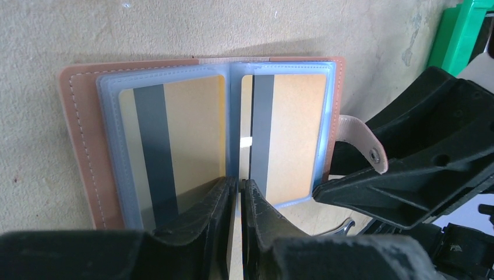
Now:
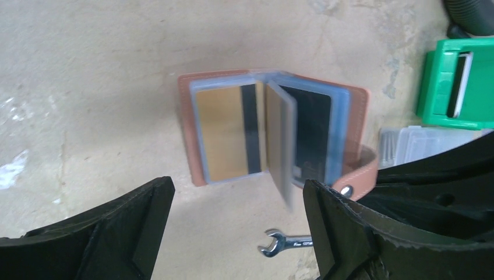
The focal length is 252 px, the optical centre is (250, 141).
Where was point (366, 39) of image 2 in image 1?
out of view
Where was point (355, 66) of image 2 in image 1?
[384, 21]
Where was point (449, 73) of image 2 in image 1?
[472, 36]
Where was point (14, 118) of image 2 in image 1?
out of view
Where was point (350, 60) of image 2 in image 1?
[381, 12]
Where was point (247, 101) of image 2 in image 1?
moved
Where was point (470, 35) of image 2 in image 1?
out of view
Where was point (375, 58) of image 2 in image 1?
[403, 11]
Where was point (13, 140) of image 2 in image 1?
out of view
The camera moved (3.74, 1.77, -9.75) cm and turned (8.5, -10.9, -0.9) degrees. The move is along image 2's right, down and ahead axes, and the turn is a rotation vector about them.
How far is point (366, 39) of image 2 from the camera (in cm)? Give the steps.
In image 1: out of view, so can't triangulate
Estimated depth ≈ 31.8 cm
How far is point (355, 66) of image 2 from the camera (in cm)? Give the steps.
In image 1: (384, 21)
Lens distortion: small
Corrected for the turn = (384, 21) rotated by (-8.5, 10.9, 0.9) degrees = (444, 55)
Disparity in x = 444 - 355 = 89 px
Pixels from centre = 444 - 250 = 194 px
Depth = (focal length · move right - pixels from centre · move ahead) / disparity = (252 · 3.74 - 194 · (-9.75)) / 89 = (942.48 - (-1891.5)) / 89 = 2833.98 / 89 = 31.8 cm
